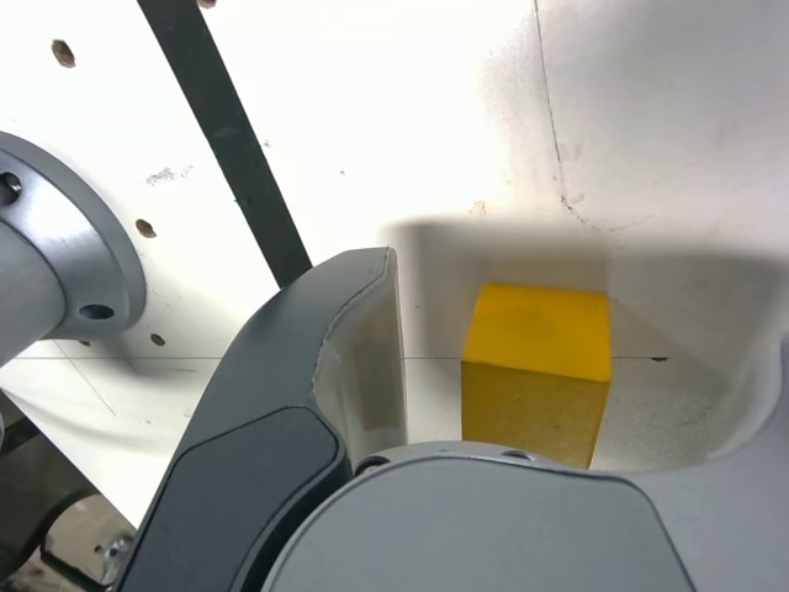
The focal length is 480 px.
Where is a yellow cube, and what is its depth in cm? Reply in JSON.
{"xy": [535, 376], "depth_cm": 13.0}
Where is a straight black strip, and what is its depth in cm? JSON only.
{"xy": [176, 21], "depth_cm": 14.4}
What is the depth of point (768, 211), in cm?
12.5
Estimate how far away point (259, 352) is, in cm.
8.6
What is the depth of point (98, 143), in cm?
18.2
